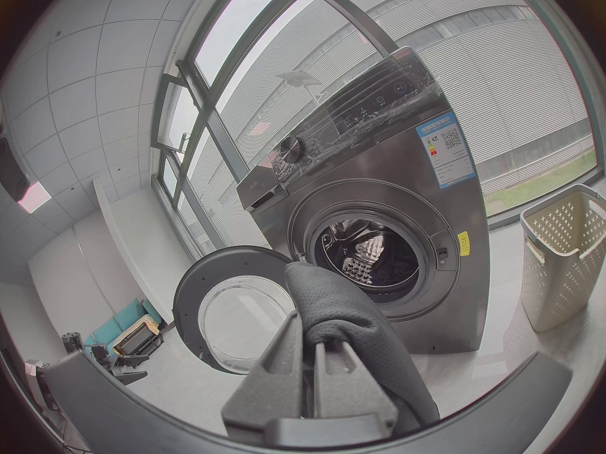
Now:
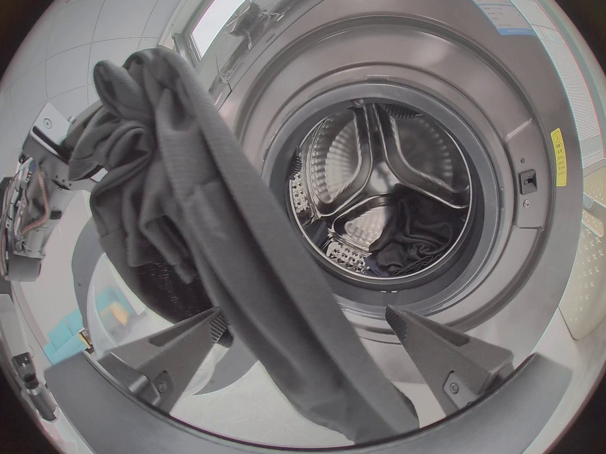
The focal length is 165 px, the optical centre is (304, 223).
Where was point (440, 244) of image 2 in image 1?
[411, 267]
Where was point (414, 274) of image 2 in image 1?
[396, 284]
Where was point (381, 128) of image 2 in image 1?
hidden
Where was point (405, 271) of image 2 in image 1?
[392, 282]
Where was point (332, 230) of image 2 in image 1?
[346, 249]
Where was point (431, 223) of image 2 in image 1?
[407, 255]
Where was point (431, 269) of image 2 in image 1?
[405, 282]
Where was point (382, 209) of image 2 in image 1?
[380, 237]
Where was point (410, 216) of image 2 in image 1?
[394, 250]
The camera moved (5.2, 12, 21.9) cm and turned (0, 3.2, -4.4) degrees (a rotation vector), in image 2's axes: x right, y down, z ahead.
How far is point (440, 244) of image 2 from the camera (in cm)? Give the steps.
Match in image 1: (411, 267)
Lens distortion: too large to triangulate
Estimated depth ≈ 23.2 cm
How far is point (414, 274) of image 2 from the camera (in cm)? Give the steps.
Match in image 1: (396, 284)
Lens distortion: too large to triangulate
Estimated depth ≈ 24.6 cm
